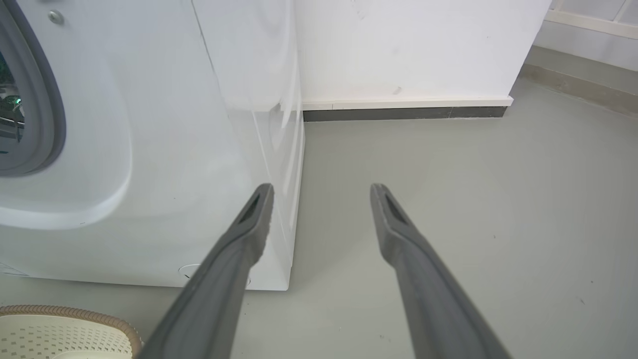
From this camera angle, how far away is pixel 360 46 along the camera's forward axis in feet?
2.29

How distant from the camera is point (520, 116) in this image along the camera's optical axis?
83.4 centimetres

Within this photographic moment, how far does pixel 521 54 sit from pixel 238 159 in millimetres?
864

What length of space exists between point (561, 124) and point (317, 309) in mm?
991

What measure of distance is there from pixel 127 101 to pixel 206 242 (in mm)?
204

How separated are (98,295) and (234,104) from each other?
55.3cm

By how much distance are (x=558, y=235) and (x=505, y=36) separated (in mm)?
528

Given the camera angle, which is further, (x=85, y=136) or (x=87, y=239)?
(x=87, y=239)

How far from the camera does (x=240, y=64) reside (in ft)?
0.61

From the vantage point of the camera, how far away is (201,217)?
27.9 centimetres

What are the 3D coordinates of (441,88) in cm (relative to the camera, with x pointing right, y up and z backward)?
(39.1, 28.1, -76.6)

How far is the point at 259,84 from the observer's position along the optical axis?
9.58 inches

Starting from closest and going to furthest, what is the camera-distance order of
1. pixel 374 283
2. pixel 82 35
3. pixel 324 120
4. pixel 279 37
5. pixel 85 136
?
pixel 82 35 < pixel 85 136 < pixel 279 37 < pixel 374 283 < pixel 324 120

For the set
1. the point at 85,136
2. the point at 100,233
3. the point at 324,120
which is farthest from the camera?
the point at 324,120

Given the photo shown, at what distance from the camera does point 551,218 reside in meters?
0.55

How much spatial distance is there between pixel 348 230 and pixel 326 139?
1.146 ft

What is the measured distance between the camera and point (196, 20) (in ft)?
0.44

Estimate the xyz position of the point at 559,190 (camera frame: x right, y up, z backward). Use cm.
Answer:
(62.4, -3.4, -60.6)

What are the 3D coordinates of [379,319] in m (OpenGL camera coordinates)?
(0.110, -0.254, -0.431)

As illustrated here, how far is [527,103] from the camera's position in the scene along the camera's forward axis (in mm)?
887

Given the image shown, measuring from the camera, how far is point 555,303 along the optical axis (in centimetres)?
42.5

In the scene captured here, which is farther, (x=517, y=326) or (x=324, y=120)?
(x=324, y=120)

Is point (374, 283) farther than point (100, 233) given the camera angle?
Yes
